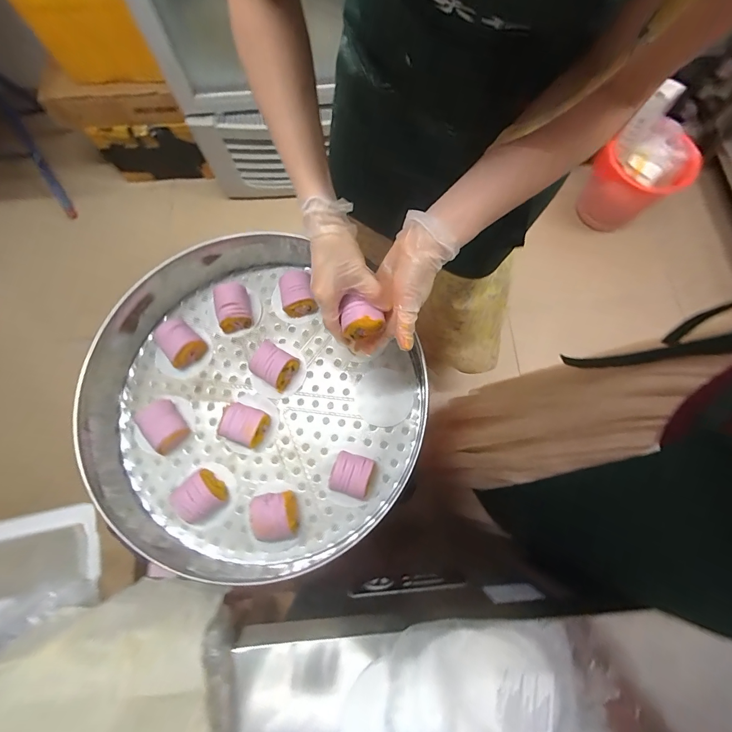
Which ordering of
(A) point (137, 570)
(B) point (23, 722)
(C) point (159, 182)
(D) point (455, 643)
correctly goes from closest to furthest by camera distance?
1. (D) point (455, 643)
2. (B) point (23, 722)
3. (A) point (137, 570)
4. (C) point (159, 182)

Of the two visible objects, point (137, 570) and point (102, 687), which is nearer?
point (102, 687)

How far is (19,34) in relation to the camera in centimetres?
108.4

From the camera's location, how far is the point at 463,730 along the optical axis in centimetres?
29.0

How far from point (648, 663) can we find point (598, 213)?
49.20 inches

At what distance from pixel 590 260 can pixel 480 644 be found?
5.401ft

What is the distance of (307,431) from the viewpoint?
1.934 ft

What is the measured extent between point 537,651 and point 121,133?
1.591 metres

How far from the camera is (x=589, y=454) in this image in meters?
0.373

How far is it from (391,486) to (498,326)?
1.792 ft

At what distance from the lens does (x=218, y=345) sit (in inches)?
24.78

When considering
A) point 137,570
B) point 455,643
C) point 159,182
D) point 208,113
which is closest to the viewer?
point 455,643

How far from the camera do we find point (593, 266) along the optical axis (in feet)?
5.019

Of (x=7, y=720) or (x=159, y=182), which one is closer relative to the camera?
(x=7, y=720)

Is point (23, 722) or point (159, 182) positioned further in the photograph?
point (159, 182)

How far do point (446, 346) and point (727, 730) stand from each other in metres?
0.720

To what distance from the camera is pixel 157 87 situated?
1.085 m

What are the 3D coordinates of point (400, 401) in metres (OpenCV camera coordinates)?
(0.058, 0.059, 0.599)

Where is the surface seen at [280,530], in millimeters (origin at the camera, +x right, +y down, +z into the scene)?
(-125, 239, 520)

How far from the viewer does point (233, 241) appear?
59.1 cm

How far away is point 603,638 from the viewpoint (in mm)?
342

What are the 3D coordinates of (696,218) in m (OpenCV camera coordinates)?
(1.239, -0.554, 1.346)

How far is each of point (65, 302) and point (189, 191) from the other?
0.668 metres
